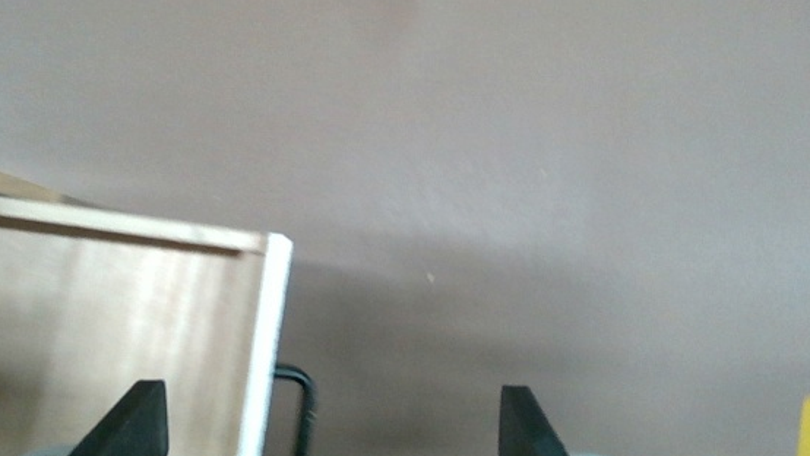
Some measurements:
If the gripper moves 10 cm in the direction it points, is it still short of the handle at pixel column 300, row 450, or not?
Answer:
yes
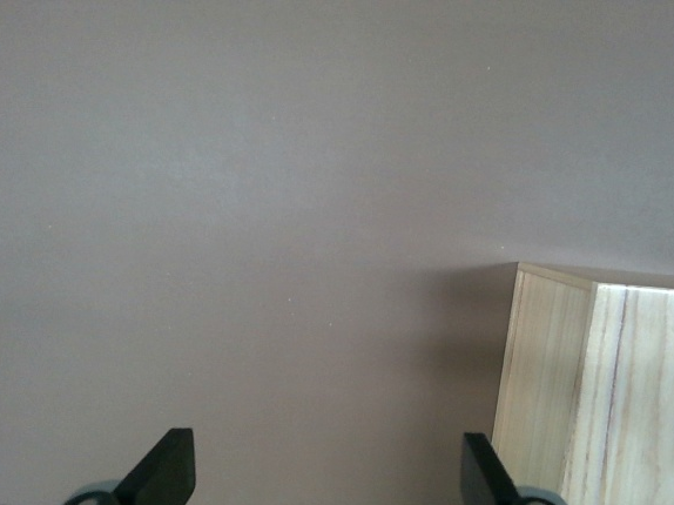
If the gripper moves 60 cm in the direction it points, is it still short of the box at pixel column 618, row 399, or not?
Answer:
no
